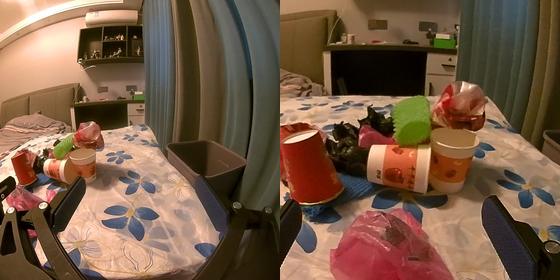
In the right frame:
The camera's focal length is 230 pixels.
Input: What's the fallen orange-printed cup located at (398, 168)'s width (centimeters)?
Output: 5.5 cm
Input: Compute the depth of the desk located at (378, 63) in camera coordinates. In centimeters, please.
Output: 168.7 cm
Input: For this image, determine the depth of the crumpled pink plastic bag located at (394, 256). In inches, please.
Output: 5.3 in
